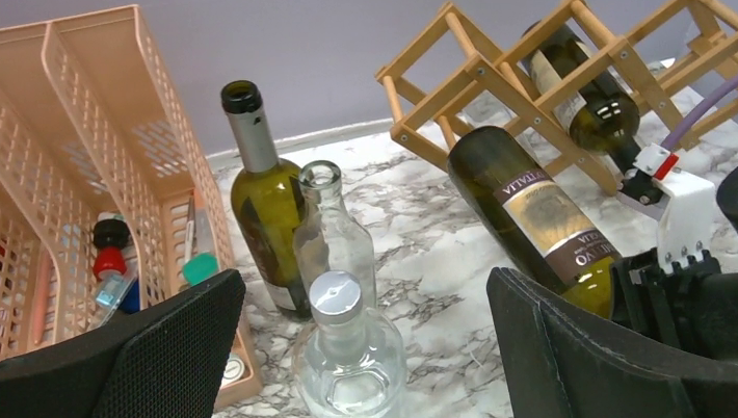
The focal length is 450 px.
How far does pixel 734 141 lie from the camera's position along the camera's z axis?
0.679 metres

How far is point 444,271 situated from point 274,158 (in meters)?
0.278

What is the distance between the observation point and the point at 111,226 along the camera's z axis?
0.585 m

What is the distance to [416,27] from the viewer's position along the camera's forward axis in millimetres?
668

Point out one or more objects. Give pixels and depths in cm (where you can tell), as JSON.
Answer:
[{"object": "upright green bottle", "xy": [261, 205], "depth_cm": 39.0}, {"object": "open clear bottle", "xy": [330, 230]}, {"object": "capped clear bottle", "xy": [348, 371]}]

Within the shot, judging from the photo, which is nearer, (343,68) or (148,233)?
(148,233)

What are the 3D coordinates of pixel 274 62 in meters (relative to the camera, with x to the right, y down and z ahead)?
(-0.134, -0.208, 0.653)

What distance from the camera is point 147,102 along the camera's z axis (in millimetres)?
541

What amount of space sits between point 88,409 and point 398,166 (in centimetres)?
62.8

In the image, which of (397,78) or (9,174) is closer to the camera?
(9,174)

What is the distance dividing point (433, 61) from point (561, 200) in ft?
1.347

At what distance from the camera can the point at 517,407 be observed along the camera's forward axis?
0.121m

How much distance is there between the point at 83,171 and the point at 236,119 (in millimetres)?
358

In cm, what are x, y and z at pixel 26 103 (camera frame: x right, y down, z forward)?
(-36.4, -11.2, 49.3)

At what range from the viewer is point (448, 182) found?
65.7cm

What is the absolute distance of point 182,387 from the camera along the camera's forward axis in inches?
4.10

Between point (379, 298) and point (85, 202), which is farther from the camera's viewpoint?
point (85, 202)

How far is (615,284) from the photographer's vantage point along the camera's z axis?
0.300 m
